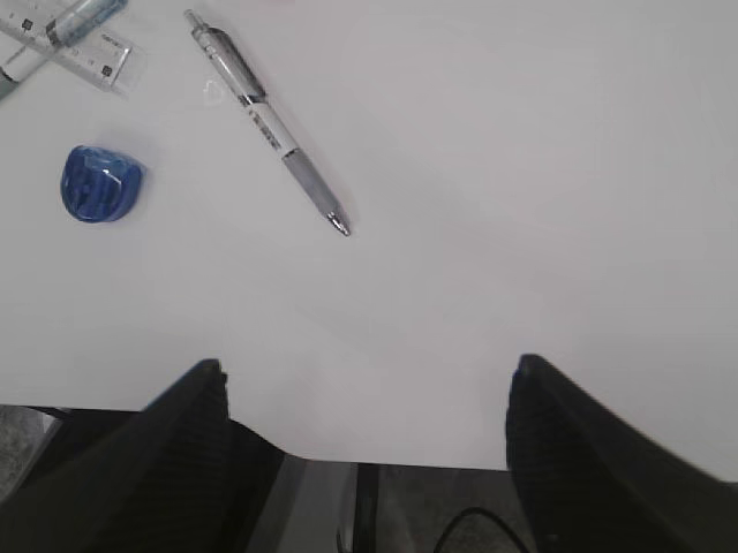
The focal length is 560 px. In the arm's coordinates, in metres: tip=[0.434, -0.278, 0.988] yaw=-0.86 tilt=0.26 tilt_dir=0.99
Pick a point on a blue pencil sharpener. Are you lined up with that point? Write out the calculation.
Blue pencil sharpener: at (100, 179)
Spot straight below the gripper: (385, 235)
Gap right in the picture ≈ -0.154 m
Gap up in the picture ≈ 0.032 m
Picture right, in the arm's axes = (cos(yaw), sin(yaw)) = (cos(-0.86), sin(-0.86)) = (0.652, -0.758)
Picture up, in the arm's axes = (-sin(yaw), cos(yaw)) = (0.758, 0.652)
Move = gap right × picture right + gap up × picture up = -0.154 × (0.652, -0.758) + 0.032 × (0.758, 0.652) = (-0.076, 0.138) m
New position = tip + move = (0.434, -0.278) + (-0.076, 0.138) = (0.358, -0.140) m
Distance to move = √((-0.076)² + 0.138²) = 0.158 m
Lined up (within 0.02 m)? 0.158 ≥ 0.02, so no
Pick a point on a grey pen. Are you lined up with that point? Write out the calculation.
Grey pen: at (213, 40)
Spot straight below the gripper: (385, 235)
Gap right in the picture ≈ -0.094 m
Gap up in the picture ≈ 0.106 m
Picture right, in the arm's axes = (cos(yaw), sin(yaw)) = (cos(-0.86), sin(-0.86)) = (0.652, -0.758)
Picture up, in the arm's axes = (-sin(yaw), cos(yaw)) = (0.758, 0.652)
Move = gap right × picture right + gap up × picture up = -0.094 × (0.652, -0.758) + 0.106 × (0.758, 0.652) = (0.019, 0.140) m
New position = tip + move = (0.434, -0.278) + (0.019, 0.140) = (0.453, -0.138) m
Distance to move = √(0.019² + 0.140²) = 0.141 m
Lined up (within 0.02 m)? 0.141 ≥ 0.02, so no
